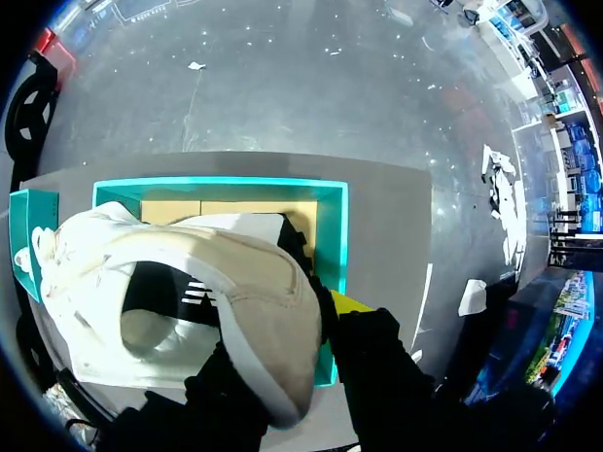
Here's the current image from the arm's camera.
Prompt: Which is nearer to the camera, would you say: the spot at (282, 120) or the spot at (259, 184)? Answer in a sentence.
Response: Of the spot at (282, 120) and the spot at (259, 184), the camera is closer to the spot at (259, 184).

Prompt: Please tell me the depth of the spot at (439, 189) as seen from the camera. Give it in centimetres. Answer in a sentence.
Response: The camera sees the spot at (439, 189) at a depth of 132.5 cm.

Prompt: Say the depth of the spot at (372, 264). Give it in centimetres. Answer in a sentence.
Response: The camera is separated from the spot at (372, 264) by 39.8 cm.

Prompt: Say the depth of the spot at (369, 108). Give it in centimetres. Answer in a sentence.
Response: The spot at (369, 108) has a depth from the camera of 121.9 cm.

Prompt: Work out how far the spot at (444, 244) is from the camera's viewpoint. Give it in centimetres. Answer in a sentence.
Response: From where the picture was taken, the spot at (444, 244) is about 134.1 cm away.

